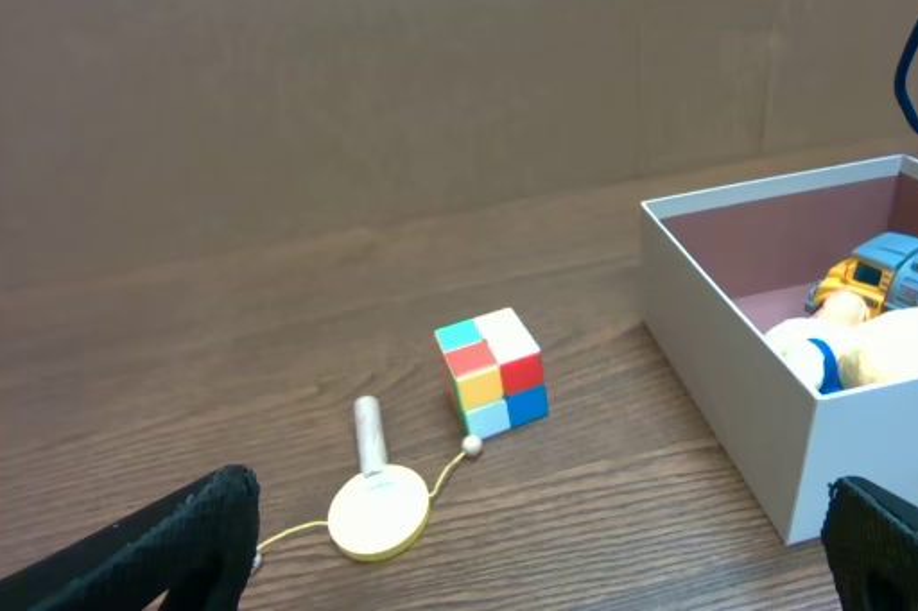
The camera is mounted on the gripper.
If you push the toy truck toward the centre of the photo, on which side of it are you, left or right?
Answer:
right
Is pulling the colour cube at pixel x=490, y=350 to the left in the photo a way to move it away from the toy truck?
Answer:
yes
